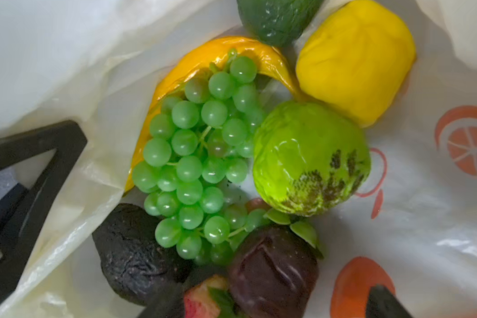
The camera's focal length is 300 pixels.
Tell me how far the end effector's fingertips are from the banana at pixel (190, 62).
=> Close to 16.8 centimeters.
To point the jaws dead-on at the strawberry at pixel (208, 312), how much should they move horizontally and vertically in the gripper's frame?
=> The alignment correction needed for the strawberry at pixel (208, 312) in the end effector's frame is 4.0 centimeters to the left and 9.4 centimeters down.
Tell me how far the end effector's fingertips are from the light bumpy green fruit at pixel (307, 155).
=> Close to 7.9 centimeters.
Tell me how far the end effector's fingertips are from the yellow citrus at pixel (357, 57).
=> Close to 12.9 centimeters.
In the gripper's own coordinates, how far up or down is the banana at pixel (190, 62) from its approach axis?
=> In the end effector's frame, the vertical correction needed to align with the banana at pixel (190, 62) is 2.8 centimeters up.
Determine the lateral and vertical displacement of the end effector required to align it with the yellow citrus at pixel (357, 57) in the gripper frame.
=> Move 5.0 centimeters to the right and 4.3 centimeters up.
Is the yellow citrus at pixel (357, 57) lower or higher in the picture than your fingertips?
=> The yellow citrus at pixel (357, 57) is higher in the picture.
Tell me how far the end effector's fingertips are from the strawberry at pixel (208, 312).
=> Close to 11.7 centimeters.
